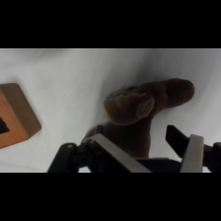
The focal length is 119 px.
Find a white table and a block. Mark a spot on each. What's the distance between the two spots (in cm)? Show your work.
White table: at (64, 79), depth: about 18.4 cm
Block: at (15, 115), depth: about 17.0 cm
Offset in the image plane: about 8.6 cm
Depth offset = 18.4 - 17.0 = 1.4 cm
Total distance = sqrt(offset in the image plane^2 + depth offset^2) = sqrt(8.6^2 + 1.4^2) = 8.7 cm
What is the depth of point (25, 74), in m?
0.184
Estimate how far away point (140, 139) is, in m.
0.145
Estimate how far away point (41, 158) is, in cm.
22.4
